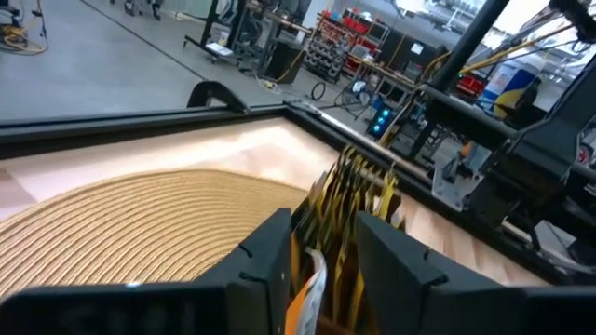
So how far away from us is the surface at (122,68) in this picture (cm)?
249.4 centimetres
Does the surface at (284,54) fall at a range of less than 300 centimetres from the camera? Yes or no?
no
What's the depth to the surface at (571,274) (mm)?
412 millimetres
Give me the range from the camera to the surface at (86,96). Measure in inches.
75.8 inches
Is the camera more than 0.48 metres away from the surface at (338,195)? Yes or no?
no
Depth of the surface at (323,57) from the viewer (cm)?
504.1 centimetres
